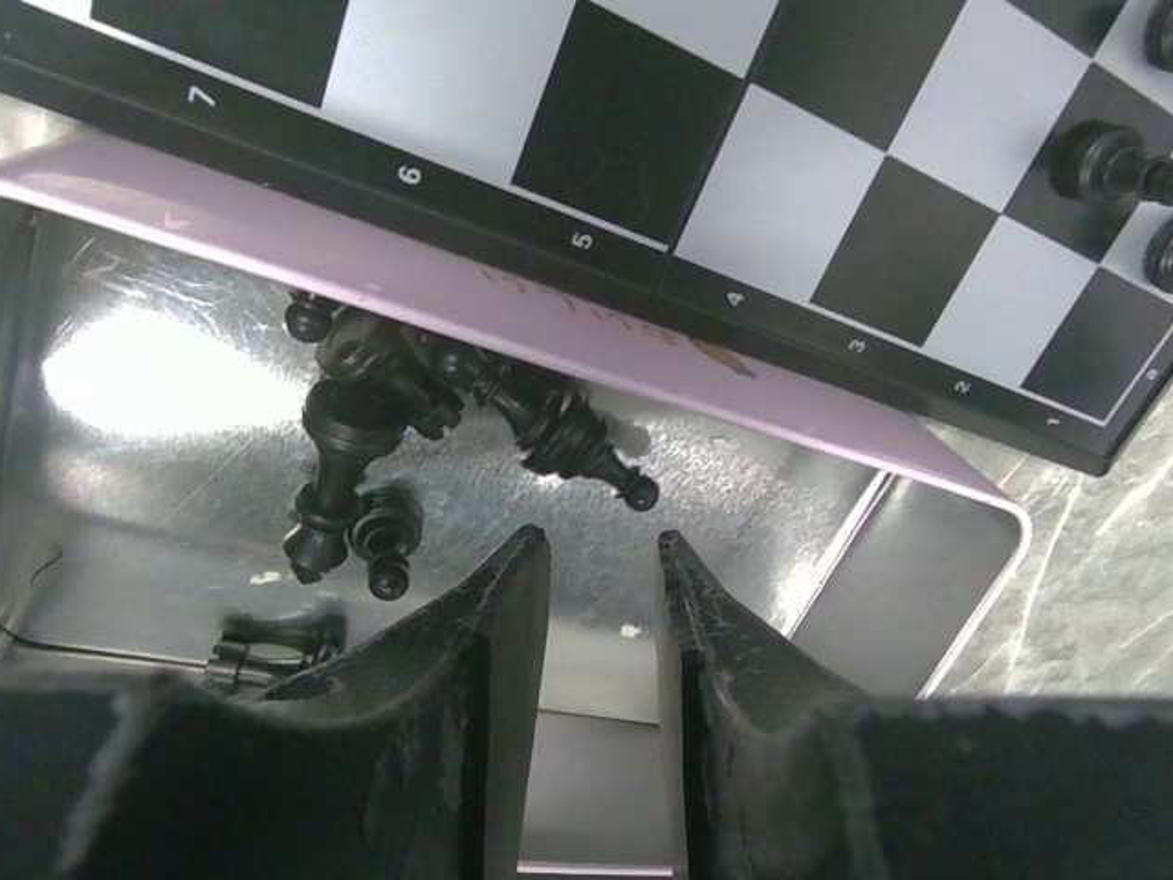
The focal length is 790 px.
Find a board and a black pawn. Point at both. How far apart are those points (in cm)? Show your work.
Board: at (750, 165), depth ~ 14.5 cm
Black pawn: at (1106, 169), depth ~ 15.5 cm
Offset across the image ~ 7.2 cm
Depth offset = 15.5 - 14.5 = 1.0 cm
Total distance = sqrt(offset across the image**2 + depth offset**2) = sqrt(7.2**2 + 1.0**2) = 7.3 cm
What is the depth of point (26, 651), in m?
0.168
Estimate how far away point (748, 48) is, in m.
0.135
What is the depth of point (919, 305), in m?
0.169
